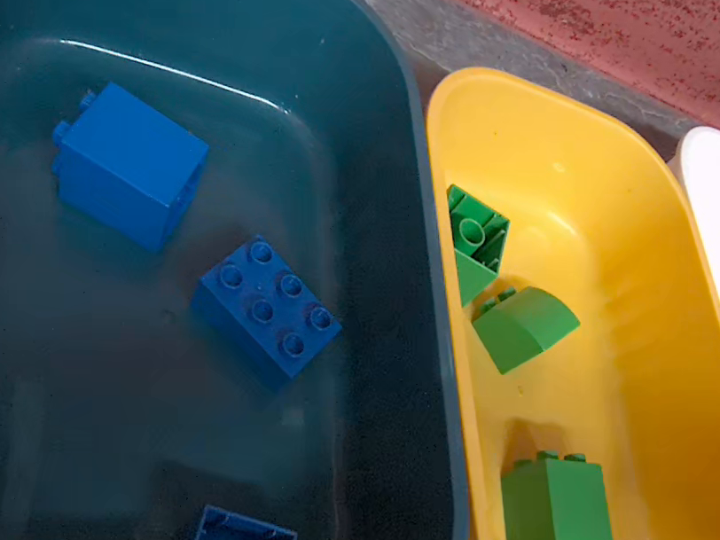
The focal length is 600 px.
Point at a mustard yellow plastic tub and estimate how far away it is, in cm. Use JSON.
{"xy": [631, 395], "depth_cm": 32.6}
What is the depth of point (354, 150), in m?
0.27
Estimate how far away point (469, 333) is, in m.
0.30
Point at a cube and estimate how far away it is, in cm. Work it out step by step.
Location: (129, 163)
Opposite edges: (91, 215), (157, 111)
Size in the image = sqrt((157 - 91)^2 + (215 - 111)^2) = 123 px
Actual size ≈ 4.3 cm
Depth = focal length * actual size / size in the image = 600 * 4.3 / 123 = 21.0 cm
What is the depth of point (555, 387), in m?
0.31
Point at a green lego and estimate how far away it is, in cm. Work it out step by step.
Location: (555, 491)
Opposite edges: (504, 514), (607, 505)
Size in the image = sqrt((607 - 504)^2 + (514 - 505)^2) = 103 px
Actual size ≈ 4.3 cm
Depth = focal length * actual size / size in the image = 600 * 4.3 / 103 = 25.0 cm
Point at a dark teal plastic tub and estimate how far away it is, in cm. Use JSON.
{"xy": [5, 399], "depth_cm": 19.1}
